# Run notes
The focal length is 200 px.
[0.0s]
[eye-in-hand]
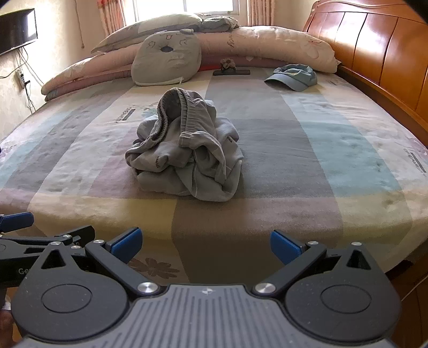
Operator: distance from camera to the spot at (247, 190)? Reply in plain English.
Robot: The estimated depth of the spot at (247, 190) from the camera is 289 mm.
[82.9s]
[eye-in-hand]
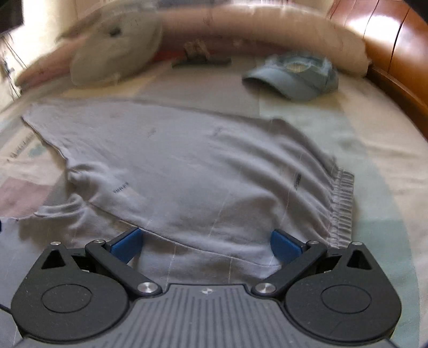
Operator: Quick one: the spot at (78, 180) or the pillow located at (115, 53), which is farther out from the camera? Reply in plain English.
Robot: Between the pillow located at (115, 53) and the spot at (78, 180), the object deeper in the scene is the pillow located at (115, 53).
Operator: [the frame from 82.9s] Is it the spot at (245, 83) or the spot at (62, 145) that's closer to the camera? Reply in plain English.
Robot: From the camera's viewpoint, the closer of the spot at (245, 83) and the spot at (62, 145) is the spot at (62, 145).
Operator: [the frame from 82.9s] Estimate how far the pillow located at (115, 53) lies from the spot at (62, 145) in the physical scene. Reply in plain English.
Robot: Straight-line distance, the spot at (62, 145) to the pillow located at (115, 53): 335 mm.
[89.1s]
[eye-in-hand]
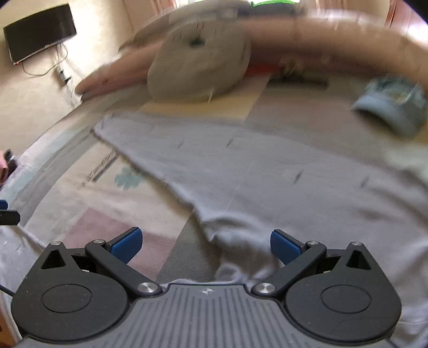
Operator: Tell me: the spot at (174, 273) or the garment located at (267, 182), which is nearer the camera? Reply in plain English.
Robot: Of the two, the spot at (174, 273) and the garment located at (267, 182), the one nearest the camera is the spot at (174, 273).
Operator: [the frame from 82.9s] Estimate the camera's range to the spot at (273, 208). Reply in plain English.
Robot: The scene depth at the spot at (273, 208) is 160 mm.
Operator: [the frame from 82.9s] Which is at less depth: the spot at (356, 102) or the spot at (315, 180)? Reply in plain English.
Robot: Weighing the spot at (356, 102) against the spot at (315, 180) for camera distance, the nearer is the spot at (315, 180).
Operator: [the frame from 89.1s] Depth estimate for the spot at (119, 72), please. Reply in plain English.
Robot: The spot at (119, 72) is at a depth of 822 mm.
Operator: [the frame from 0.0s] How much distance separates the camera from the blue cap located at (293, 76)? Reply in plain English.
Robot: The blue cap located at (293, 76) appears at a camera distance of 613 mm.
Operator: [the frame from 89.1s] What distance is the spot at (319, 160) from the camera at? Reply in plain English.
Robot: From where the picture was taken, the spot at (319, 160) is about 225 mm away.
